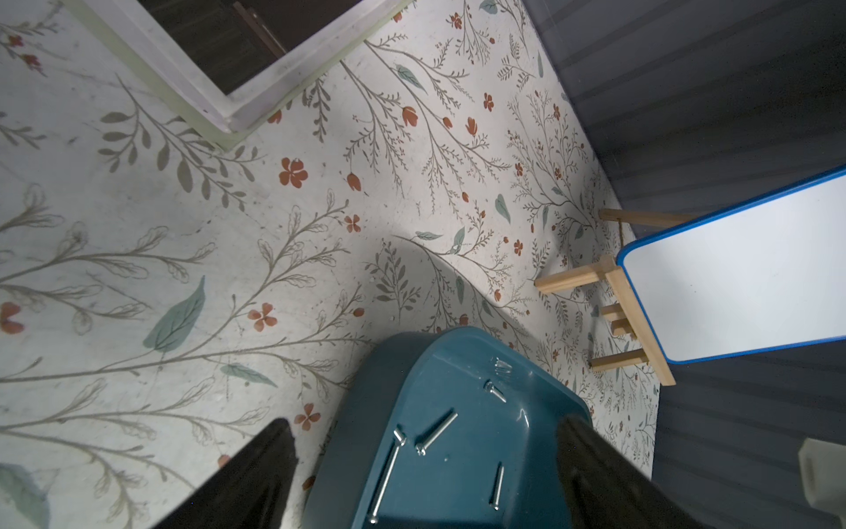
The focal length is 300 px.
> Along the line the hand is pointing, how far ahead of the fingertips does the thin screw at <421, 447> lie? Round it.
Approximately 8 cm.
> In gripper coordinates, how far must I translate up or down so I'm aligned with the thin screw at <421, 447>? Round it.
12 cm down.
